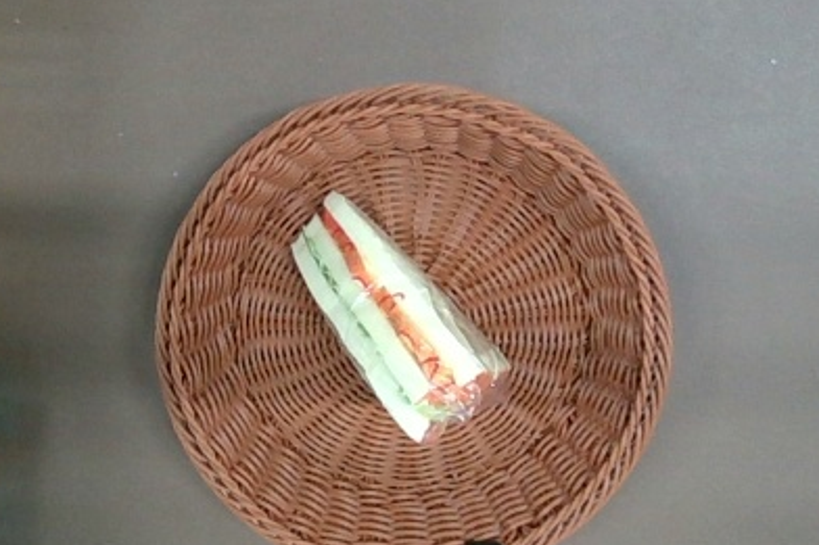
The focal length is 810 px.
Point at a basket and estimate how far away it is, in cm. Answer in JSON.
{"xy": [487, 191], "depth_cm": 48.9}
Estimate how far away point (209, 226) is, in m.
0.465
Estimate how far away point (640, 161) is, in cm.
49.7
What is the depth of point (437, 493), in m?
0.515
